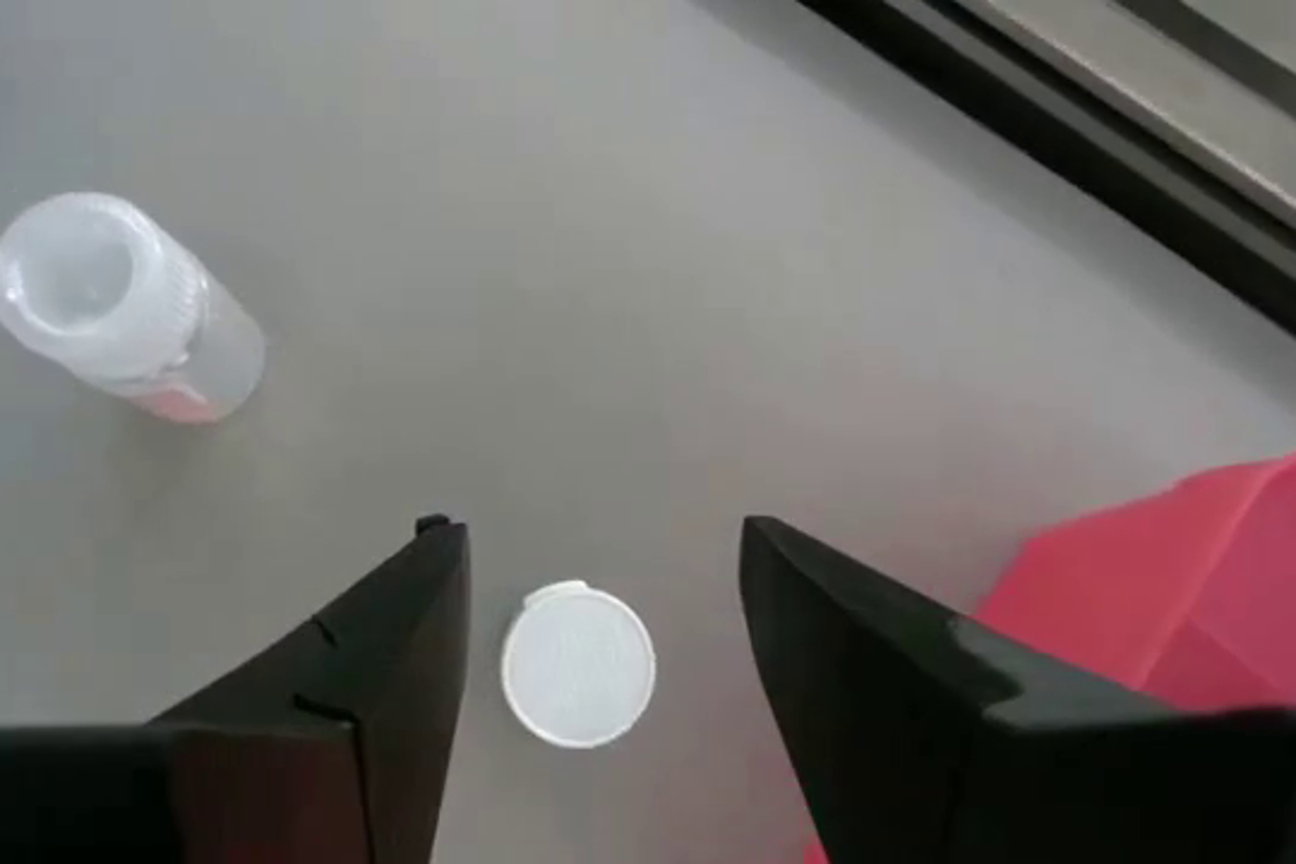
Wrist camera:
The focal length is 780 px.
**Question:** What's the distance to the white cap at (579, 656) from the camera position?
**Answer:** 7.2 in.

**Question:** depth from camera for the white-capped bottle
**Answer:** 5.6 in.

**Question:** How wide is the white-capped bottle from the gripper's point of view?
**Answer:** 1.2 in.

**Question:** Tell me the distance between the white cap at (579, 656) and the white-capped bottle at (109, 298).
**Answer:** 4.8 in.

